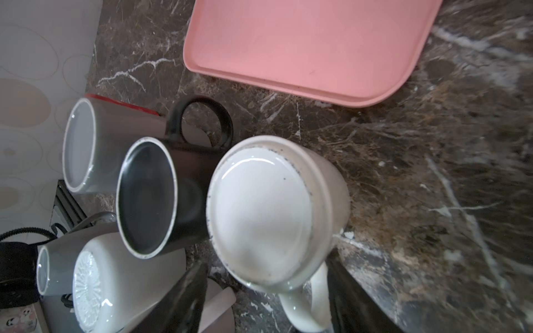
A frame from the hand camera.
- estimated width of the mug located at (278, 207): 0.075m.
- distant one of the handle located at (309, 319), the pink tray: The pink tray.
